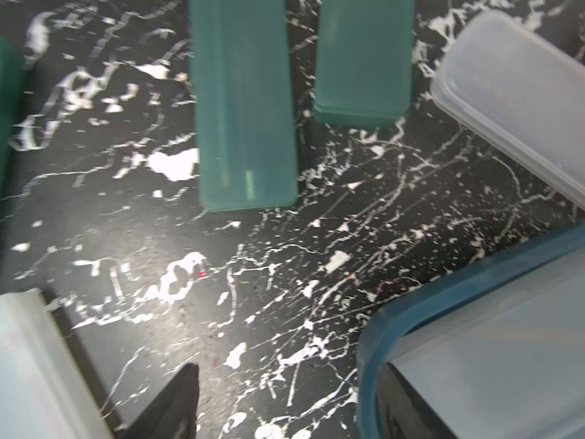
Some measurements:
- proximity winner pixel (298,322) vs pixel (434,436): Pixel (434,436)
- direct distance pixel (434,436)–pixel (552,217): 9.2 in
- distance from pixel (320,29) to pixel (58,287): 10.4 in
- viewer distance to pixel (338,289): 8.1 in
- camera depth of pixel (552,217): 8.5 in
